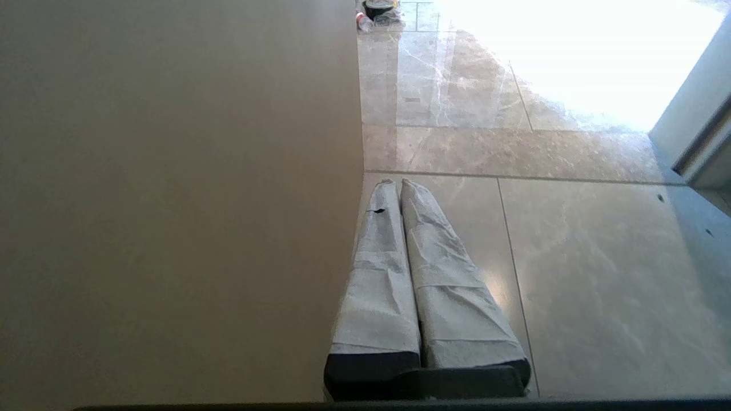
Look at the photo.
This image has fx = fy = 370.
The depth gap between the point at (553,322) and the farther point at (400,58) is 86.0 cm.
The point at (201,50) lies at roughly 21.8 cm from the camera.
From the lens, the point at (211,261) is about 24.1 cm away.
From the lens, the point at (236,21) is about 26.0 cm away.
